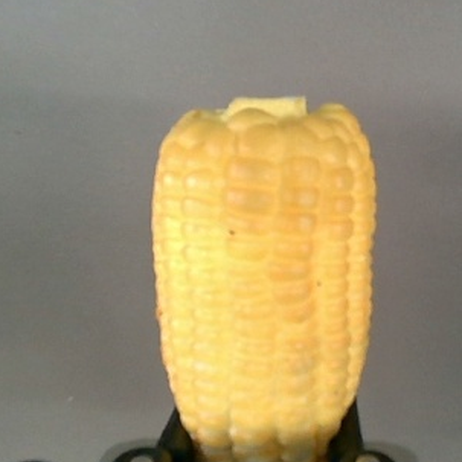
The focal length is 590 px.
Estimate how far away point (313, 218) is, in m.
0.115
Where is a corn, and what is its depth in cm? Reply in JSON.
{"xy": [266, 182], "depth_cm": 11.1}
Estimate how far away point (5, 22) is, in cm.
26.8
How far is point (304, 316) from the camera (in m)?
0.118
